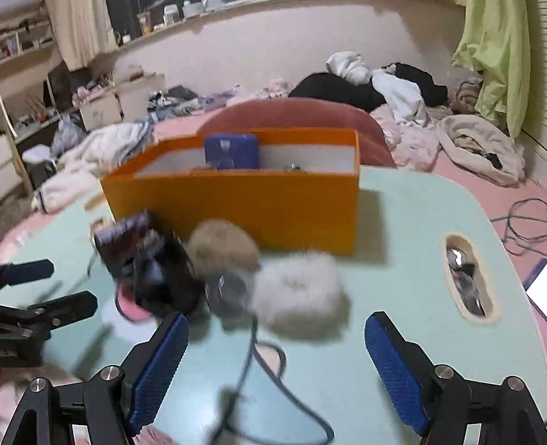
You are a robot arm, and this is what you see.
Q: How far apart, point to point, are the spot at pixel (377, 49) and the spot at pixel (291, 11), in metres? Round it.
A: 0.46 metres
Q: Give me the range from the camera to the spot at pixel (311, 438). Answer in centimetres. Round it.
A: 10 centimetres
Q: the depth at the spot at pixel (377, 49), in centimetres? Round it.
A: 108 centimetres
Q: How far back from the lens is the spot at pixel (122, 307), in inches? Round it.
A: 7 inches
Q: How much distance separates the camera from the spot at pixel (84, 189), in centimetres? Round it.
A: 82 centimetres
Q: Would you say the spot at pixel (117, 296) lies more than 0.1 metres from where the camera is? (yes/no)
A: yes
